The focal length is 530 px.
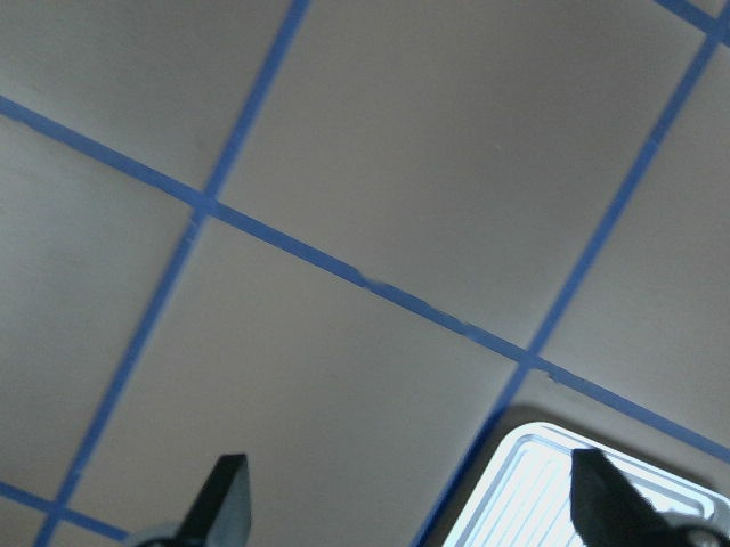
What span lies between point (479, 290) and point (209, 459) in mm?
217

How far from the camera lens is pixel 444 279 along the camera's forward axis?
0.345 metres

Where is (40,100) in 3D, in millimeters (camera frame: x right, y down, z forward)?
(-197, -101, 312)

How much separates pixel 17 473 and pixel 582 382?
1.285 feet

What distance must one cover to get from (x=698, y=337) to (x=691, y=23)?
0.204 meters

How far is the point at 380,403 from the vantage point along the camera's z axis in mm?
359

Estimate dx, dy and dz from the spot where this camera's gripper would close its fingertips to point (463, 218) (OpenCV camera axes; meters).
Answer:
(0.048, -0.093, 0.178)

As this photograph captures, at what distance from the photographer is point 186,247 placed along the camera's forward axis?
1.091 ft

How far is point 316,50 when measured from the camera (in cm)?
31.4

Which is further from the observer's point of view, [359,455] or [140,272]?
[359,455]

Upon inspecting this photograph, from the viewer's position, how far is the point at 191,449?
35.9cm

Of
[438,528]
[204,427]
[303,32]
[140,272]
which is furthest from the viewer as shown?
[438,528]

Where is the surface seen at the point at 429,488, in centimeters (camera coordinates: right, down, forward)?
(4.1, 15.5, 37.4)

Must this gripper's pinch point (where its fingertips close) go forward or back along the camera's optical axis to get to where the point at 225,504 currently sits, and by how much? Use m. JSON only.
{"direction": "back", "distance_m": 0.039}

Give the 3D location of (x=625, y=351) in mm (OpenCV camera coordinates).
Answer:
(174, 56, 361)

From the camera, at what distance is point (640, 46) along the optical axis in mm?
322

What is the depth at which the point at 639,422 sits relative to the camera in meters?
0.372

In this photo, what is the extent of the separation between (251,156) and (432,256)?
13.0cm

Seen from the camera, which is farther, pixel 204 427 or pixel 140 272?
pixel 204 427

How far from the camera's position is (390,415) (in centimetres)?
36.2

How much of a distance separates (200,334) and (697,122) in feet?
1.136

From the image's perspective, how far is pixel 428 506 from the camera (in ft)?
1.235

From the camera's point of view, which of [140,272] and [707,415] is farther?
[707,415]

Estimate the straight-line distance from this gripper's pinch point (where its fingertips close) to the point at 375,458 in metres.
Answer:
0.220

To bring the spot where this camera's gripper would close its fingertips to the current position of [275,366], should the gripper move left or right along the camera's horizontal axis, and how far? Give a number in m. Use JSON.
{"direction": "left", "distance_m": 0.075}

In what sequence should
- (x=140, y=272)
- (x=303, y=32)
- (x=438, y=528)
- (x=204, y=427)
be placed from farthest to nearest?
(x=438, y=528) > (x=204, y=427) > (x=140, y=272) > (x=303, y=32)

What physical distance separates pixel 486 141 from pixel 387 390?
0.575 ft
